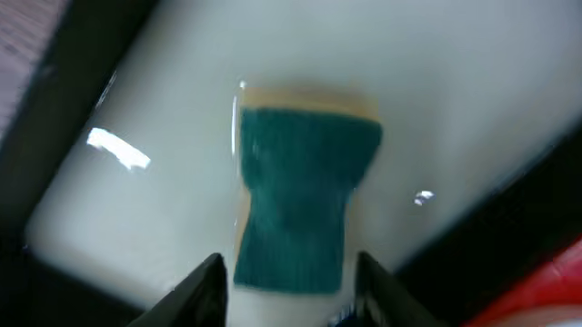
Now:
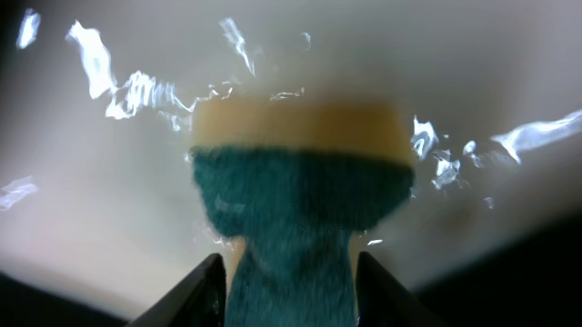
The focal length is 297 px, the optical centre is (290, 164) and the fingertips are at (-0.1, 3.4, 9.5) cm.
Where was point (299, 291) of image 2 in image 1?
[302, 241]
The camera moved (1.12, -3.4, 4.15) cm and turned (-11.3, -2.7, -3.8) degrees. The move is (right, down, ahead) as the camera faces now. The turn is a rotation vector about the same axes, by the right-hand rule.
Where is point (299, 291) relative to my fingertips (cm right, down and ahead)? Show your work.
In image 1: (302, 241)
Lens distortion: small
Corrected for the turn = (302, 241) rotated by (11.3, 2.7, 3.8) degrees = (312, 182)
Parallax in y = 182 − 291 = -109 px
Pixels from centre = 182 − 164 = 18 px
Depth = (focal length × move down − pixels from centre × move ahead) / parallax = (297 × (-3.4) − 18 × 4.15) / (-109) = (-1009.8 − 74.7) / (-109) = -1084.5 / (-109) = 9.9 cm
Right of the camera = (x − centre x) × depth / focal length = (299 − 290) × 9.9 / 297 = 0.3 cm
Down from the camera = (y − centre y) × depth / focal length = (291 − 164) × 9.9 / 297 = 4.2 cm
Offset = (right, down, depth) − fingertips = (0.3, 4.2, 9.9) − (-0.1, 3.4, 9.5) = (0.4, 0.8, 0.4) cm
Between the fingers? yes
